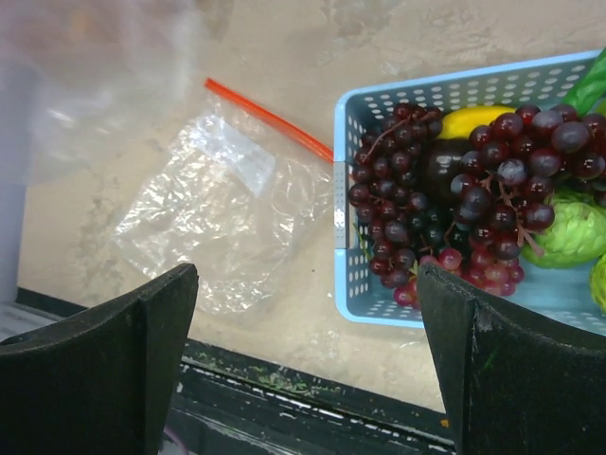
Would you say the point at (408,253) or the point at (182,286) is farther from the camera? point at (408,253)
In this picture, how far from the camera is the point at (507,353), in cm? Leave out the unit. 8.2
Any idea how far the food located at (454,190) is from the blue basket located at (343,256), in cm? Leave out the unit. 11.0
